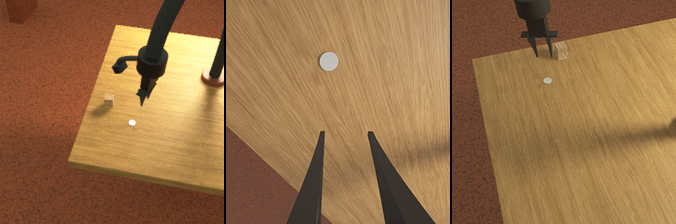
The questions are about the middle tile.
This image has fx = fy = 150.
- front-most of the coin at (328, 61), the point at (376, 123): the coin at (328, 61)
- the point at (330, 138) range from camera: 9.9 inches
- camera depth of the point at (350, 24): 6.6 inches
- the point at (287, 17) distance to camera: 6.1 inches
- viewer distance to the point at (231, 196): 56.0 inches
